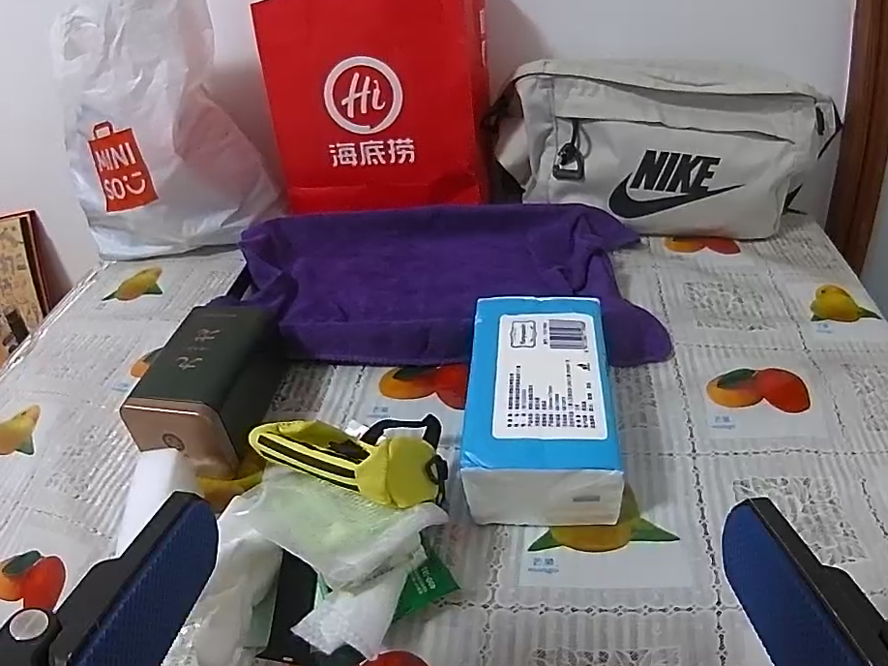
(1) Pulling a string tight with the blue tissue pack as the anchor and the yellow pouch as the far end, which way does it stretch in the image, right or left?
Solution: Left
(2) In a left-right flipped copy of this picture, which side would the yellow pouch be on relative to the blue tissue pack, right or left?
Solution: Right
